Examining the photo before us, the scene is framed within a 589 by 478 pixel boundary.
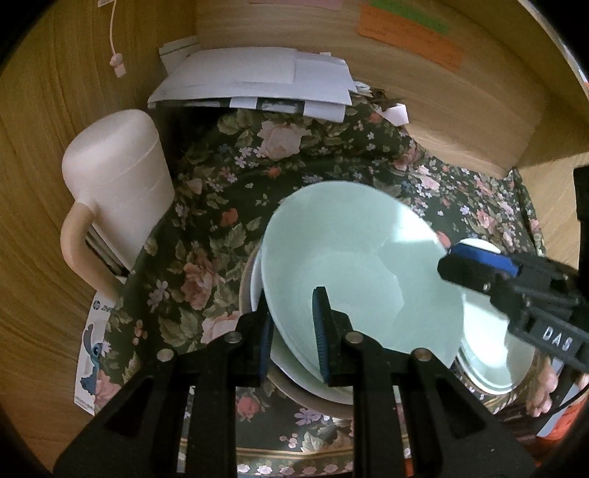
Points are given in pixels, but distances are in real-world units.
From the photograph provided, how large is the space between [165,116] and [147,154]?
0.442 feet

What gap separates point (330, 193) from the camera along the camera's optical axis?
5.73 inches

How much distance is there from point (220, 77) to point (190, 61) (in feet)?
0.28

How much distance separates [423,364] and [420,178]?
348 millimetres

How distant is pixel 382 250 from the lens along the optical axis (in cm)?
15.3

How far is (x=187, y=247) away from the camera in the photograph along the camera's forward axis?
0.18 m

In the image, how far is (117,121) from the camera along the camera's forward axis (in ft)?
0.33

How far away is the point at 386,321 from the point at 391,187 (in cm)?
22.6

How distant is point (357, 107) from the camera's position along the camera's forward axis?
234mm

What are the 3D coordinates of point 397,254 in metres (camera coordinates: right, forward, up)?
(0.074, 0.150, -0.013)

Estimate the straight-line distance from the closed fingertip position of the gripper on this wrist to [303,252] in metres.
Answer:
0.03

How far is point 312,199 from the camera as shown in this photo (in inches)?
5.48

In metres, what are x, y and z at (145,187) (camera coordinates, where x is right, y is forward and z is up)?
(-0.099, 0.124, 0.033)

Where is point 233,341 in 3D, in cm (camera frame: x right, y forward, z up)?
(-2.2, 7.4, -3.8)

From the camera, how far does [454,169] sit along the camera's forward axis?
40.0 cm

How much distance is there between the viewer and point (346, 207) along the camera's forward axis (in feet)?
0.49

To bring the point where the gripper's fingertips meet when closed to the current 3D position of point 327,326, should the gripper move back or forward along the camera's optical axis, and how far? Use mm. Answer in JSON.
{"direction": "back", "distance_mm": 46}

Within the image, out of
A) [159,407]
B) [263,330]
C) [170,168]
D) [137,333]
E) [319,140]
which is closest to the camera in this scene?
[159,407]

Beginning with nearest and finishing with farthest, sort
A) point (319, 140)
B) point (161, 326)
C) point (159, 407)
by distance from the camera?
point (159, 407)
point (161, 326)
point (319, 140)

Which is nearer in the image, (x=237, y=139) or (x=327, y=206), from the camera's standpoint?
(x=327, y=206)

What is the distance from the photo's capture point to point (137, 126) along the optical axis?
10.5cm

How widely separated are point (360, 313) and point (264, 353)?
0.255ft

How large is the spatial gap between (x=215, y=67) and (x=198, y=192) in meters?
0.15

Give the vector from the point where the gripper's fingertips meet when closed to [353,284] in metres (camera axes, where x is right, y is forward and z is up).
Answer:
(0.039, 0.011, 0.004)

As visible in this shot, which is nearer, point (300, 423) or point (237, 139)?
point (300, 423)

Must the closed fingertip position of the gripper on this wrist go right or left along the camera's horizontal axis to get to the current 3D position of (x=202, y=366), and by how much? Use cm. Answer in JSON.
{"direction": "left", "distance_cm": 3.0}
